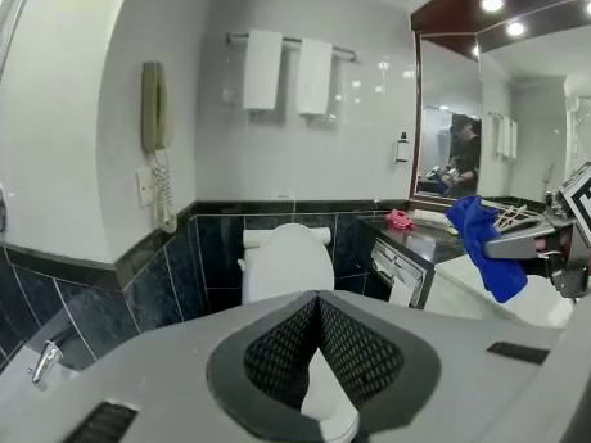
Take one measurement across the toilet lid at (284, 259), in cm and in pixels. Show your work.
Real size ≈ 30.6 cm
Opposite edges: (250, 265), (326, 254)
Apparent size = sqrt((326 - 250)^2 + (265 - 254)^2) = 77 px
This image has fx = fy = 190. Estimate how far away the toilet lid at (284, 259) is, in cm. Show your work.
Depth = focal length * real size / apparent size = 190 * 30.6 / 77 = 75.5 cm
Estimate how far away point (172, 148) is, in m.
0.548
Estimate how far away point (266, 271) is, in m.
0.712
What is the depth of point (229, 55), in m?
0.711
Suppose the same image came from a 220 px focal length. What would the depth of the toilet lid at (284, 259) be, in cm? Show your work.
Depth = focal length * real size / apparent size = 220 * 30.6 / 77 = 87.4 cm
